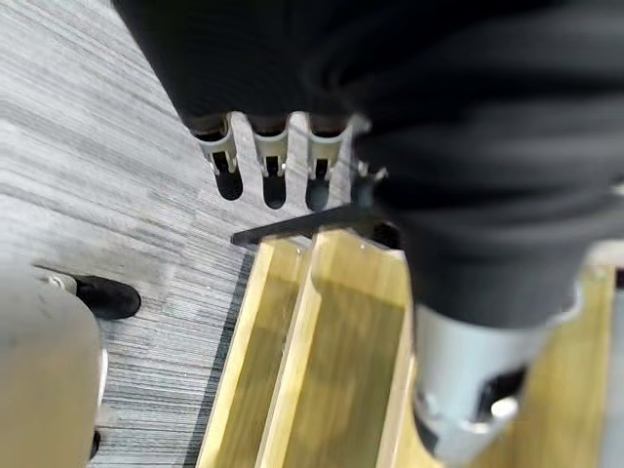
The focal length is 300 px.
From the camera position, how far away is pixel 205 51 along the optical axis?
0.065 metres

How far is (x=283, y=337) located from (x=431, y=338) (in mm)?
573

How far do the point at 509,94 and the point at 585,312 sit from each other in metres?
0.414

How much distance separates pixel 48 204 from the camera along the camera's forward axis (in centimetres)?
49.4

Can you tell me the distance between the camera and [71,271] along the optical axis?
1.672 feet

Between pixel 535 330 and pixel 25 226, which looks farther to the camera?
pixel 25 226

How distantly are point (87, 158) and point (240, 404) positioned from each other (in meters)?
0.516

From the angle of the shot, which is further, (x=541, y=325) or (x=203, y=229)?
(x=203, y=229)

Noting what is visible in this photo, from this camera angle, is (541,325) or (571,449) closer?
(541,325)

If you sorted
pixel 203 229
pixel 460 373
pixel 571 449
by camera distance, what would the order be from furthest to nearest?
pixel 203 229
pixel 571 449
pixel 460 373

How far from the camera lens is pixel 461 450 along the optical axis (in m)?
0.073

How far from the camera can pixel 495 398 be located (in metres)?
0.063

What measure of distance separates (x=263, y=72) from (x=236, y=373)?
22.88 inches

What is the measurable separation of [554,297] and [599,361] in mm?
385

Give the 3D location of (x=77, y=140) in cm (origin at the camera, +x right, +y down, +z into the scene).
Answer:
(-41.2, -19.4, 51.6)

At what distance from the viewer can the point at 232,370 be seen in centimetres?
56.6

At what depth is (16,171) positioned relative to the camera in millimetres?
472

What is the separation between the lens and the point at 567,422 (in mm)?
317

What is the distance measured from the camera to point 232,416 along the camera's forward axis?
557mm

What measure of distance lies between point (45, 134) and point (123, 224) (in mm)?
183

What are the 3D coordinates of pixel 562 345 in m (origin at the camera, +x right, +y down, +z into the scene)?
(0.280, 0.106, 0.344)

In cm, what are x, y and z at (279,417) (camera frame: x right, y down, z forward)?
(-5.2, 22.2, 40.8)

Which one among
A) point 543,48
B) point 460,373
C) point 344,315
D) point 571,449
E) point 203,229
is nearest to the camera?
point 543,48
